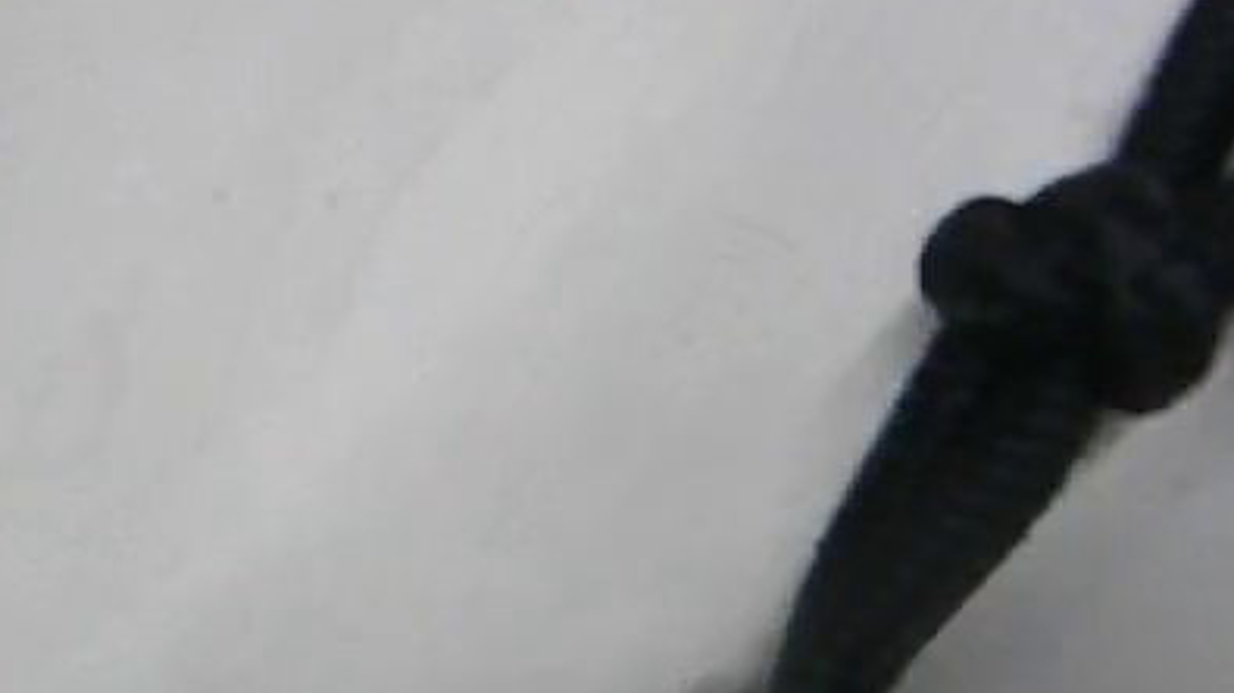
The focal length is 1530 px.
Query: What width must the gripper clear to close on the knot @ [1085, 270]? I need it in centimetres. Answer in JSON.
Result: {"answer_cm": 1.6}
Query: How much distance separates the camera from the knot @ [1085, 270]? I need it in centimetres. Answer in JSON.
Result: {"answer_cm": 11.4}
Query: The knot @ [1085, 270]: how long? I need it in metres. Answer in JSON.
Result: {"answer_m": 0.022}
